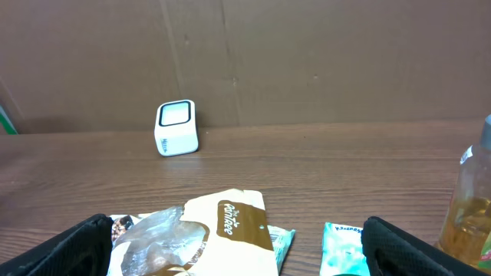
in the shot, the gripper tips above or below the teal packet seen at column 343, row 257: above
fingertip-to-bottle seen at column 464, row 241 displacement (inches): 7.8 to the right; 4.2 down; 3.6 forward
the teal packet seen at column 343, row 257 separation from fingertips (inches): 8.1
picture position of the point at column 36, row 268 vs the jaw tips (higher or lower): lower
